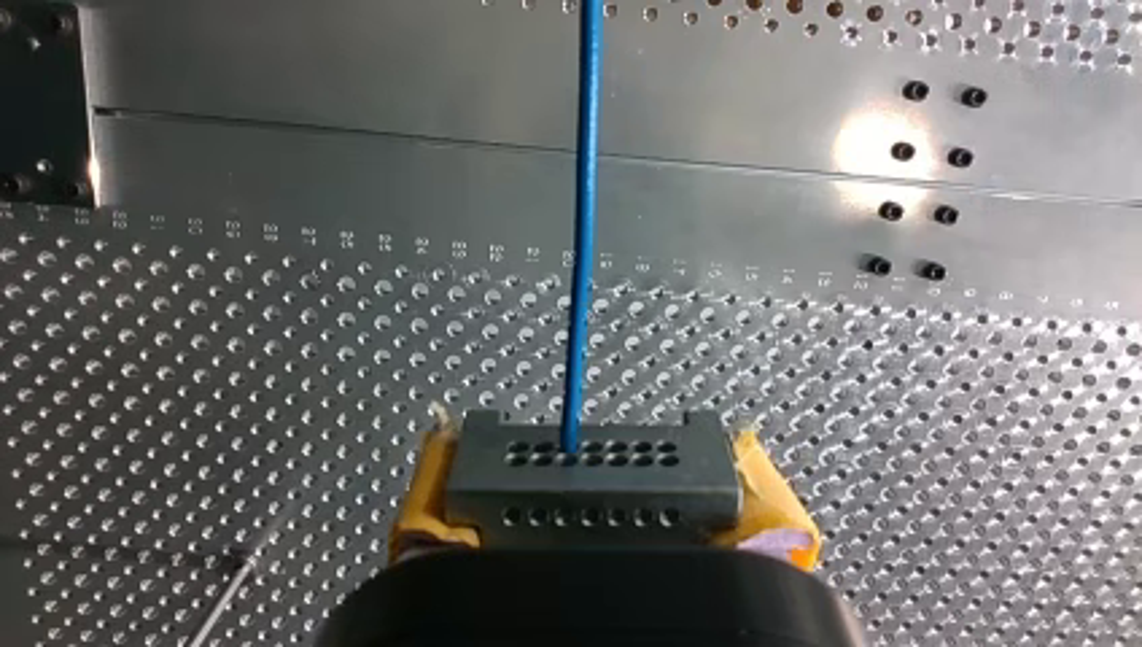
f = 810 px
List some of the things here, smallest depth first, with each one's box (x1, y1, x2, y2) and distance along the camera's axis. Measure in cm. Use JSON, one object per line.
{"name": "black screw", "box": [902, 81, 929, 102], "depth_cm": 40.6}
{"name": "black screw", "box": [962, 86, 988, 108], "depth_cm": 40.8}
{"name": "black metal plate", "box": [0, 0, 94, 205], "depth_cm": 41.2}
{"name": "black screw", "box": [0, 175, 32, 197], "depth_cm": 42.1}

